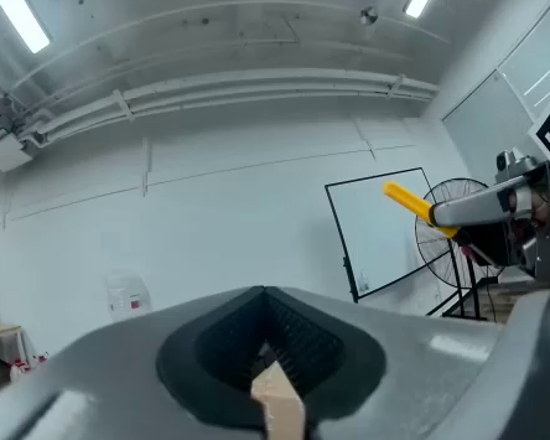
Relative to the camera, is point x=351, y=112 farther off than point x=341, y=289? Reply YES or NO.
YES

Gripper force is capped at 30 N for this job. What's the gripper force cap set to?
The gripper force is capped at 30 N.

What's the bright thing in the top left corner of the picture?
It's a rectangular ceiling light that's switched on.

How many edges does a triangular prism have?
Nine edges

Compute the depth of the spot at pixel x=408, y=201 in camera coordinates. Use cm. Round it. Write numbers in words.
eighteen centimetres

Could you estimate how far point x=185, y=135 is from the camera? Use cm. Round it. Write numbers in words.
one hundred sixty-four centimetres

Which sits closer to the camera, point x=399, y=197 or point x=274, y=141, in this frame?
point x=399, y=197

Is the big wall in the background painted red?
No, it's white.

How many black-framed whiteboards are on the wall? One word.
One

